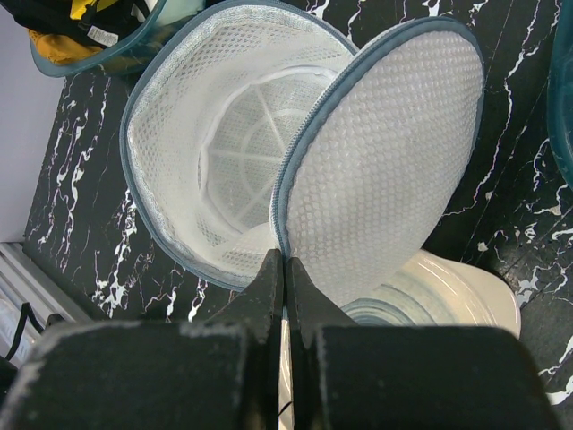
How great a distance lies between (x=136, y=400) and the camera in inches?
1.15

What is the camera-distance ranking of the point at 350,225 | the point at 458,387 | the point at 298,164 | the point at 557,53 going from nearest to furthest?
the point at 458,387, the point at 298,164, the point at 350,225, the point at 557,53

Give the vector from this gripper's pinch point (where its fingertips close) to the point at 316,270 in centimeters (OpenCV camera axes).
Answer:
(1.3, 0.2, -0.2)

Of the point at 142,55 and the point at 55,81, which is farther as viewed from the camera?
the point at 55,81

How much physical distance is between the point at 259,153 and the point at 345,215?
0.360 feet

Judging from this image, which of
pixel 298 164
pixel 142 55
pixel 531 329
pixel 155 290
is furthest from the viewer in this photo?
pixel 155 290

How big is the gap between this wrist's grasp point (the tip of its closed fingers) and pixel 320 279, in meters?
0.017

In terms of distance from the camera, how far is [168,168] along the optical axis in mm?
206

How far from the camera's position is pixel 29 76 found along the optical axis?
0.533 m

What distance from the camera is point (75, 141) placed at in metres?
0.501

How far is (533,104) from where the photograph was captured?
0.234 m

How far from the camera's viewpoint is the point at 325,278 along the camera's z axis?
15.3 centimetres

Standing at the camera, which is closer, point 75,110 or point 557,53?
point 557,53

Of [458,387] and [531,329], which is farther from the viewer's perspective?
[531,329]

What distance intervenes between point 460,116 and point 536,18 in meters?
0.146

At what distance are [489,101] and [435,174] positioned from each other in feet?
0.416

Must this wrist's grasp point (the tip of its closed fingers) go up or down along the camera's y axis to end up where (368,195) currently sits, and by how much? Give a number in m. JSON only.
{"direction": "up", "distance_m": 0.029}

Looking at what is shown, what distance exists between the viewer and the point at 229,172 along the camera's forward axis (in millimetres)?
226

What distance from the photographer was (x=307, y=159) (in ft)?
0.399

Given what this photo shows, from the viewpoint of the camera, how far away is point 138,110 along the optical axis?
7.32 inches

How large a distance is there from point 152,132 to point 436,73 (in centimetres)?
14.7

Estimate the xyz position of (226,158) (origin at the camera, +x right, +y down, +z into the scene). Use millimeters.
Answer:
(-40, -39, 225)

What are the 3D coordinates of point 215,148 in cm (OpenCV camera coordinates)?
(-4.7, -4.4, 22.0)

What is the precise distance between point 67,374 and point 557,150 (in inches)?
8.06

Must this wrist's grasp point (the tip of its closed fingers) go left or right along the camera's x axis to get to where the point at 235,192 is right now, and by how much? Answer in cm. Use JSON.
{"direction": "left", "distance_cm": 3.3}

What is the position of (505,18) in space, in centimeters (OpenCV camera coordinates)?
(15.2, -14.1, 24.5)

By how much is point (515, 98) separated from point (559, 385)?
191 millimetres
